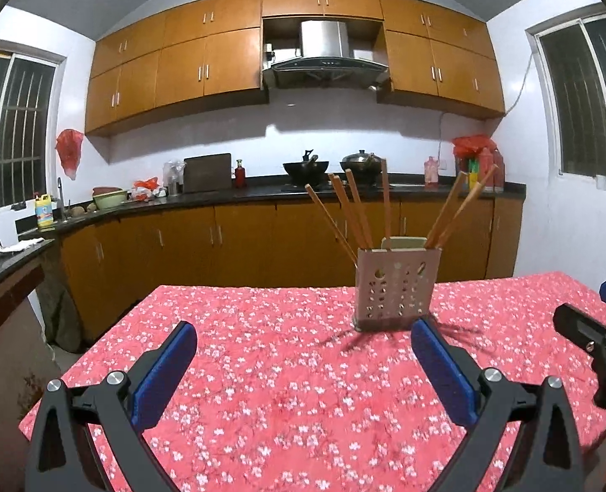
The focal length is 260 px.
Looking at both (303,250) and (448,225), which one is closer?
(448,225)

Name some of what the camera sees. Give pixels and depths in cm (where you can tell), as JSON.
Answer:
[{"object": "red flowered tablecloth", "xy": [288, 377], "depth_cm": 30.7}, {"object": "beige perforated utensil holder", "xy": [396, 290], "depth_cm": 38.1}, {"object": "side counter", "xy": [0, 269]}]

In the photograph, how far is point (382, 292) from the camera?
385 mm

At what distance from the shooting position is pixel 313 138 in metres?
1.925

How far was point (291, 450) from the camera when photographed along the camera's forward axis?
19.8 cm

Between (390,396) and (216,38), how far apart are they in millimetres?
2136

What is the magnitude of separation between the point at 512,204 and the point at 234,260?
2.101 metres

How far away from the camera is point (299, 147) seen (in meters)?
1.941

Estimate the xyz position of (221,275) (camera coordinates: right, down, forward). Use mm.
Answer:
(-526, 186, 1600)

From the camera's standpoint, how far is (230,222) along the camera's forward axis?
1509mm

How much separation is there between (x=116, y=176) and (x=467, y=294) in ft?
8.898

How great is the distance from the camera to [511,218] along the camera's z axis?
5.001 feet

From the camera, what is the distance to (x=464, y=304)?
1.479 ft

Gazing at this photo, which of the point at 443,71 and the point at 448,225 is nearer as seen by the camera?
the point at 448,225

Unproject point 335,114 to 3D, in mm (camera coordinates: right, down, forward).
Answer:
(255, -1053, 1875)

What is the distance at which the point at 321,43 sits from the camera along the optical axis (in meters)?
1.441

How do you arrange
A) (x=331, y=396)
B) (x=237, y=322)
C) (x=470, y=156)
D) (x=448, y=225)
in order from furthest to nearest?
(x=470, y=156), (x=237, y=322), (x=448, y=225), (x=331, y=396)

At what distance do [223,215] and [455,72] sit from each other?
2.054 metres
